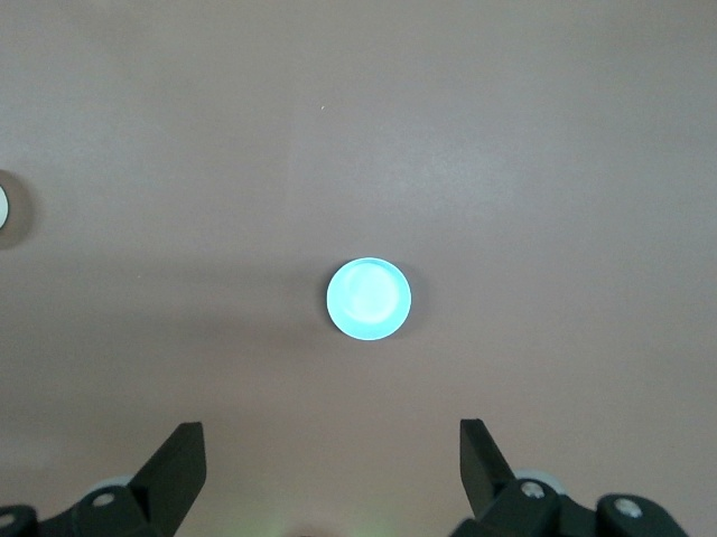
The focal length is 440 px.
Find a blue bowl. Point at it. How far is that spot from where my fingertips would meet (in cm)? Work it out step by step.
Where the fingertips would meet: pixel (332, 427), depth ≈ 16.4 cm
Blue bowl: pixel (370, 291), depth ≈ 65.0 cm
Ahead = object depth - fingertip depth = 65.0 - 16.4 = 48.6 cm
Right of the fingertips ≈ 2.4 cm
Down from the fingertips ≈ -2.8 cm
Distance = sqrt(ahead^2 + right^2 + down^2) = sqrt(48.6^2 + 2.4^2 + (-2.8)^2) = 48.7 cm
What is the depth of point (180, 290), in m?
0.66
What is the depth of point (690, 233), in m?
0.64
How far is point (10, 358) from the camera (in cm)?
68.0
